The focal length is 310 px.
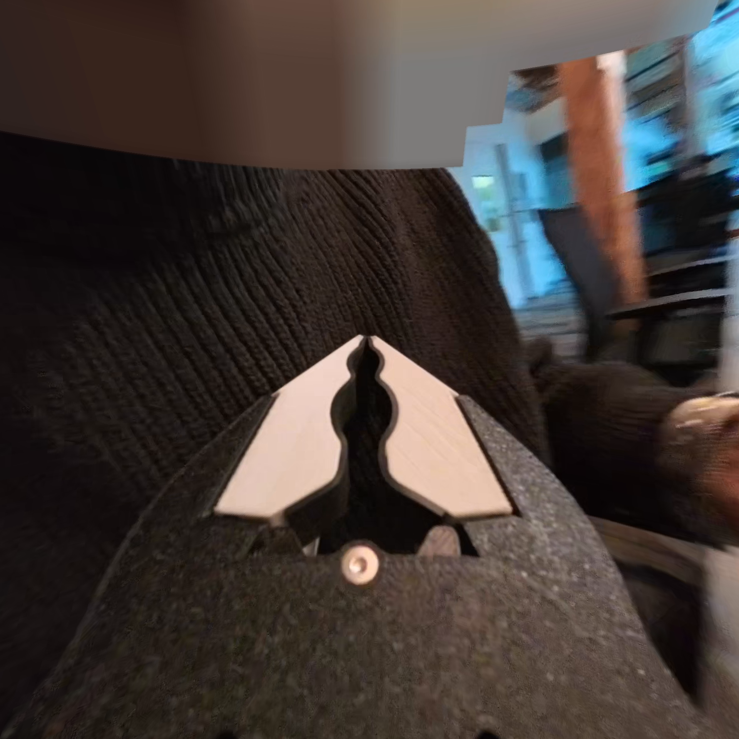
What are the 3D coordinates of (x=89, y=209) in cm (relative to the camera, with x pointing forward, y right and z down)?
(12.4, -11.2, -6.4)

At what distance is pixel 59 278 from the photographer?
0.418 ft

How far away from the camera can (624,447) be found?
0.734 feet

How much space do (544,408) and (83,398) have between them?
0.31m

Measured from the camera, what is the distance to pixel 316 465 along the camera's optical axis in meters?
0.07

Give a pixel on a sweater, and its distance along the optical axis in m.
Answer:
[239, 320], 0.150 m

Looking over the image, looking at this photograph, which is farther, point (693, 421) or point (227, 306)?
point (693, 421)

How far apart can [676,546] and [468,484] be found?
0.24 m

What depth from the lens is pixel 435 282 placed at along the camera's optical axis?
0.630 ft

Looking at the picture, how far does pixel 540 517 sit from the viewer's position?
0.208 feet

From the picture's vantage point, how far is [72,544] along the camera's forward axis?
0.404ft

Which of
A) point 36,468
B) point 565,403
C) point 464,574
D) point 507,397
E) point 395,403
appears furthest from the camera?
point 565,403

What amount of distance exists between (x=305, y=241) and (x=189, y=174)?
58 millimetres

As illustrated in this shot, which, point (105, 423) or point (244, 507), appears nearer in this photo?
point (244, 507)

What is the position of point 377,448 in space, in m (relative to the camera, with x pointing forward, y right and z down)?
(0.155, 0.004, 0.040)

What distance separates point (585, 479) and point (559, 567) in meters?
0.25

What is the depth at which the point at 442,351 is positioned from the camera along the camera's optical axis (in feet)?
0.60

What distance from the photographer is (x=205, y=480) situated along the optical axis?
0.231 ft
